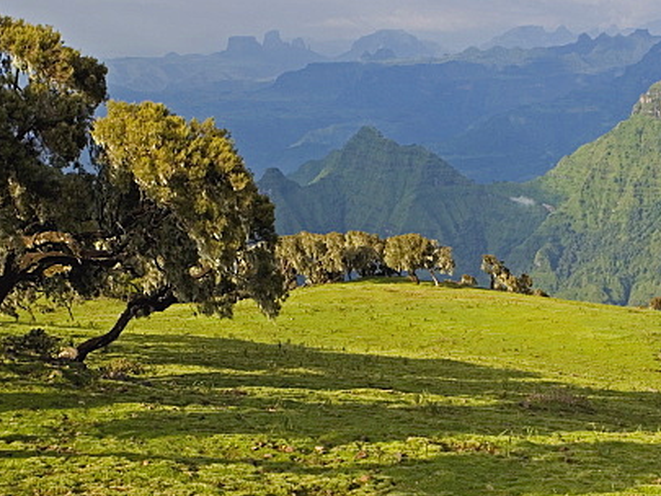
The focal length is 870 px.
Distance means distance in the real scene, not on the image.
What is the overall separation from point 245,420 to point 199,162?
413 inches

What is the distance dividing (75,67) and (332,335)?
4123 centimetres

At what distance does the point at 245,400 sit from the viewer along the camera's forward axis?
37110 millimetres

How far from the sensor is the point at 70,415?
101 feet

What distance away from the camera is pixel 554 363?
66.9 meters

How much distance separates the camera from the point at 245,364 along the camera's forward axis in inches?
1950

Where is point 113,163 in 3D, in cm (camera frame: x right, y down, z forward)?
(-907, -358, 3677)

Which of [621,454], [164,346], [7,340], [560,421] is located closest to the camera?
[621,454]

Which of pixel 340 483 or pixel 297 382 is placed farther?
pixel 297 382

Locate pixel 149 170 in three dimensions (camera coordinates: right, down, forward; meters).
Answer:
(-7.26, -3.17, 35.22)

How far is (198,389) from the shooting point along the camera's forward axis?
39.3 m

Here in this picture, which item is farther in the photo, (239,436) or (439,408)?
(439,408)

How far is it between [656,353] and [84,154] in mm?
56483

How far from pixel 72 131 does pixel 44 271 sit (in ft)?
28.8

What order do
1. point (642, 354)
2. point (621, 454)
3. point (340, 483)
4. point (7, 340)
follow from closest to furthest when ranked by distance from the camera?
point (340, 483), point (621, 454), point (7, 340), point (642, 354)

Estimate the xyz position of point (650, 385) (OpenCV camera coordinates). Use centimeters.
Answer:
(2150, 918, 5852)

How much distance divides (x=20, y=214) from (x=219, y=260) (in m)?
8.19

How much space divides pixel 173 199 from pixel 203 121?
243 inches

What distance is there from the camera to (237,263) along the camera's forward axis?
38.2 m

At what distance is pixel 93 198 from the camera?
36.8m

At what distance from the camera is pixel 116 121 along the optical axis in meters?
36.2

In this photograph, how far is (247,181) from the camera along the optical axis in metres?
37.2

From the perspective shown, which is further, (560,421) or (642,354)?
(642,354)
